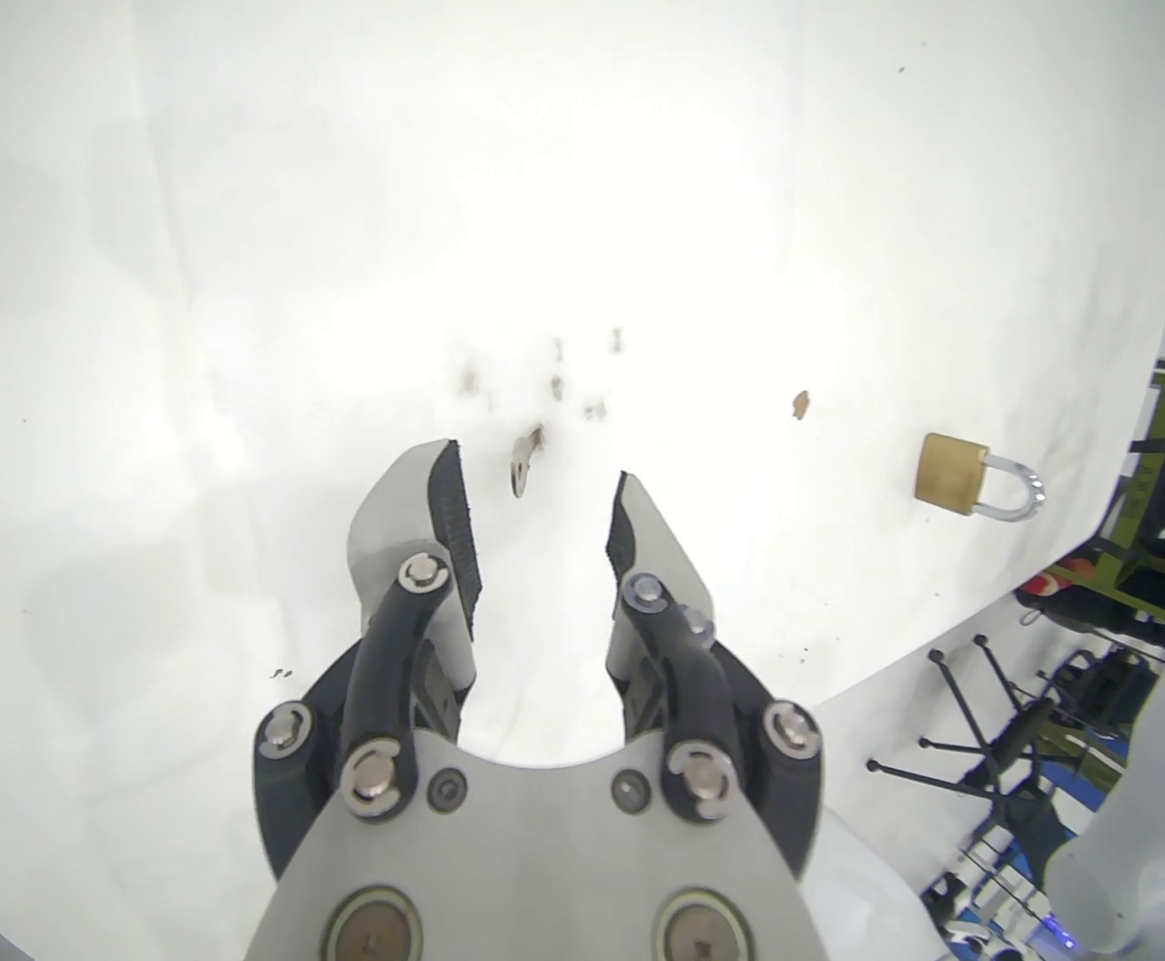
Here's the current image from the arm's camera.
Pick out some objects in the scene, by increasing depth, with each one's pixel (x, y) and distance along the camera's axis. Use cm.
- small brown fragment: [469, 380], 14.5 cm
- brass padlock: [951, 470], 24.8 cm
- black chair: [941, 906], 331.6 cm

